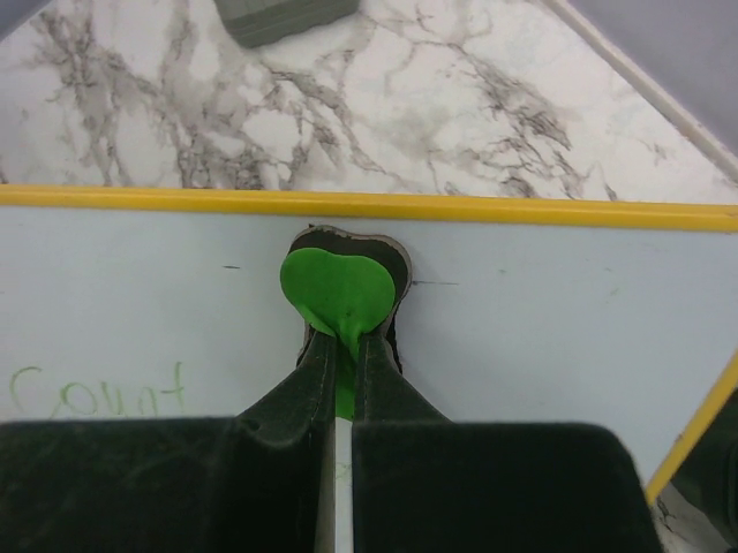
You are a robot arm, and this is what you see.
- lens-to-pixel (220, 205) distance: 14.1 centimetres
- depth to pixel (473, 204): 13.2 centimetres
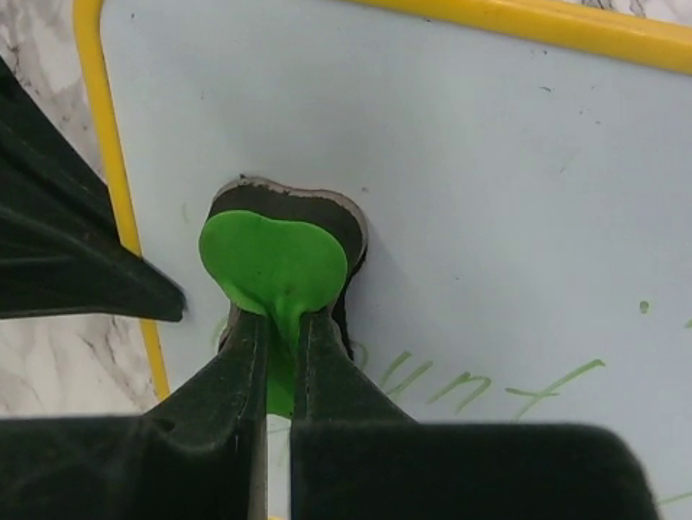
- lens-to-pixel (427, 77) distance: 11.2 centimetres
- depth to pixel (584, 81): 10.7 centimetres
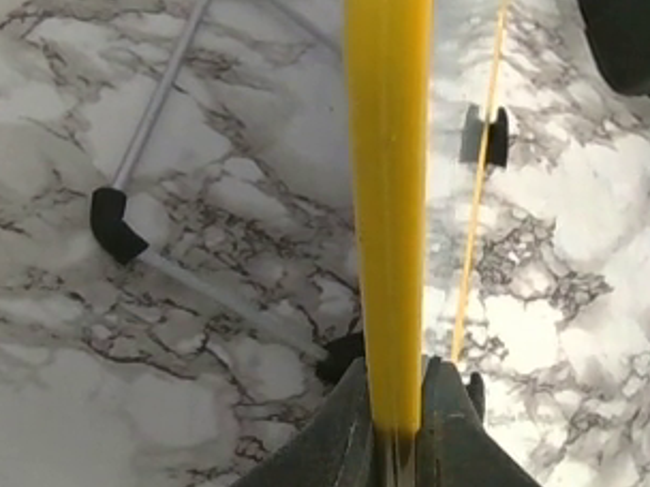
- lens-to-pixel (114, 274) distance: 28.2 centimetres
- depth to pixel (640, 389): 46.1 centimetres
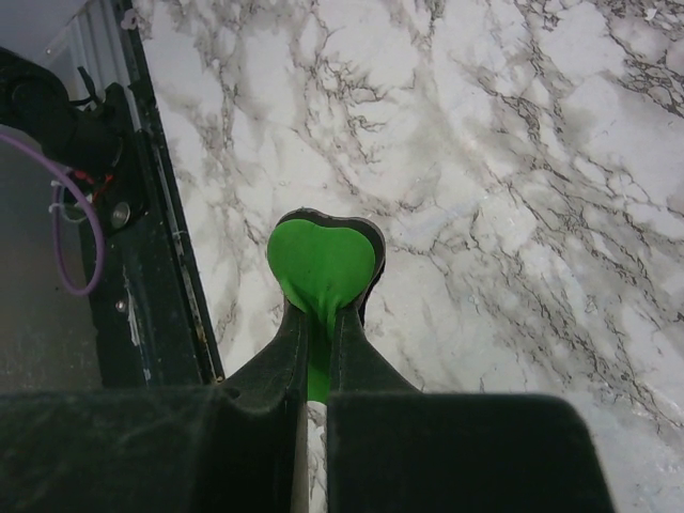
- lens-to-pixel (279, 185) distance: 37.5 centimetres
- depth to pixel (611, 394): 23.5 centimetres
